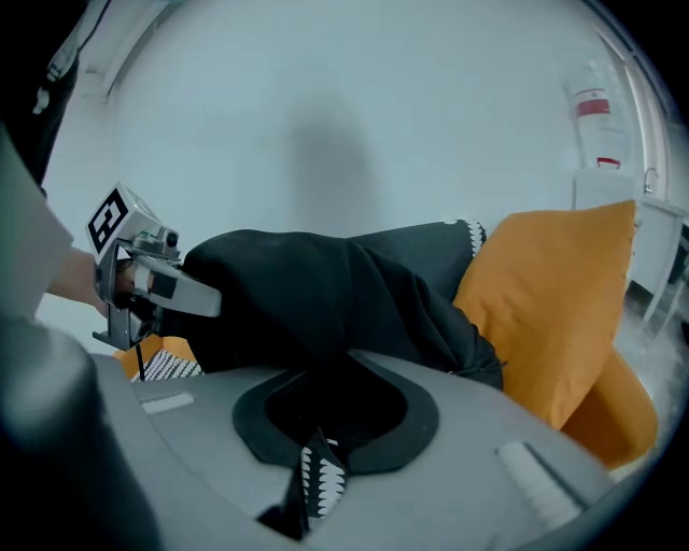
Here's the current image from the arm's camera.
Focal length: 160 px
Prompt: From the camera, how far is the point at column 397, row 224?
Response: Its depth is about 50.0 cm.

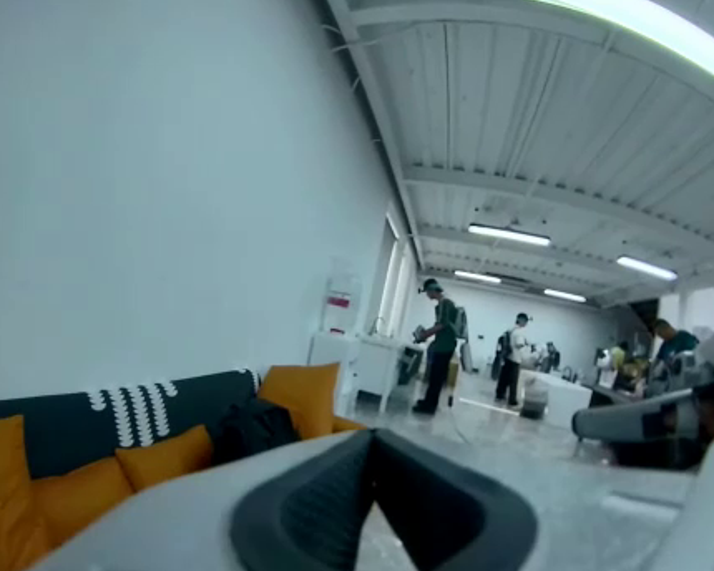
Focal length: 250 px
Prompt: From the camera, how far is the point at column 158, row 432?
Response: Its depth is about 66.0 cm.

